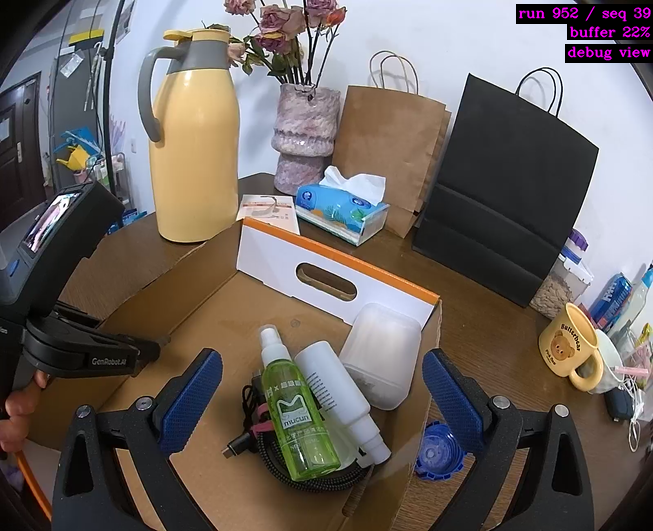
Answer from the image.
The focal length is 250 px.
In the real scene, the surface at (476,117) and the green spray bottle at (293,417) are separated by 16.8 in, point to point.
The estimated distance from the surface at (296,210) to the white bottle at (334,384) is 13.1 in.
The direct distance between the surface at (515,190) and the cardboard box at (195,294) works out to 17.8 in.
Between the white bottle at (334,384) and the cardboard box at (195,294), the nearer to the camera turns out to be the white bottle.
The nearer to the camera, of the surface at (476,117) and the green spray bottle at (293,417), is the green spray bottle at (293,417).
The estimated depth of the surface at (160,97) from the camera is 7.9 in.
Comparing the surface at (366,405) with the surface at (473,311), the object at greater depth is the surface at (473,311).
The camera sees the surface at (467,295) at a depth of 13.5 in.
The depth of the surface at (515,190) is 11.1 in.
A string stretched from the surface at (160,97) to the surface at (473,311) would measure 20.3 in.
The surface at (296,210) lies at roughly 16.7 in from the camera.
